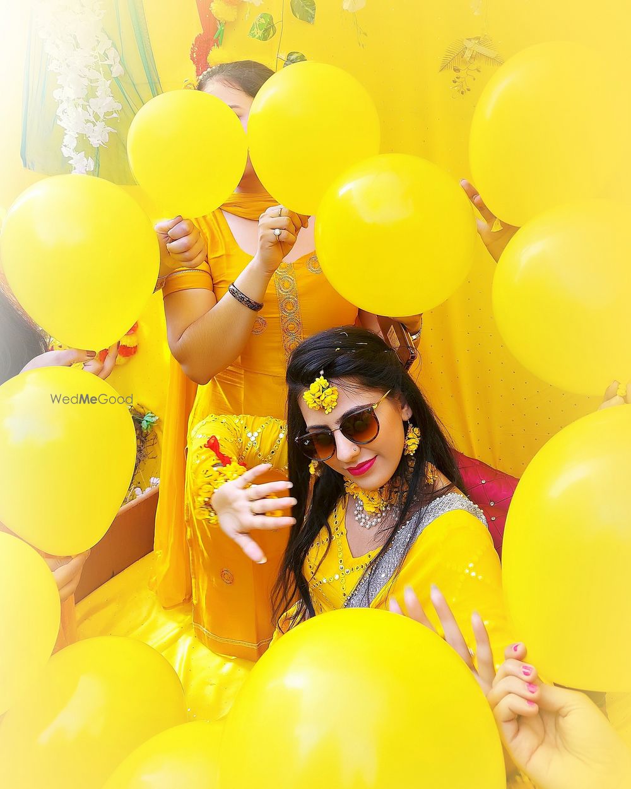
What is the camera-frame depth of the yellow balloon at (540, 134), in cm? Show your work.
Edges: (529, 47), (528, 221)
Actual span across the view ≈ 26.6 cm
Span in the image = √((529 − 528)² + (221 − 47)²) = 174 px
Focal length ≈ 660 px
Distance from the camera = focal length × actual span / span in the image = 660 × 26.6 / 174 = 100.9 cm
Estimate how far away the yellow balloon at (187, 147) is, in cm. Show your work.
Edges: (187, 90), (187, 219)
Actual span across the view ≈ 23.4 cm
Span in the image = 219 − 90 = 129 px
Distance from the camera = focal length × actual span / span in the image = 660 × 23.4 / 129 = 119.7 cm
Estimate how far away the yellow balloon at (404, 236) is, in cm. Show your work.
Edges: (394, 153), (394, 317)
Actual span across the view ≈ 26.2 cm
Span in the image = 317 − 153 = 164 px
Distance from the camera = focal length × actual span / span in the image = 660 × 26.2 / 164 = 105.4 cm
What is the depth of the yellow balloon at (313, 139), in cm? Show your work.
Edges: (262, 185), (363, 87)
Actual span across the view ≈ 24.9 cm
Span in the image = √((363 − 262)² + (185 − 87)²) = 141 px
Distance from the camera = focal length × actual span / span in the image = 660 × 24.9 / 141 = 116.6 cm
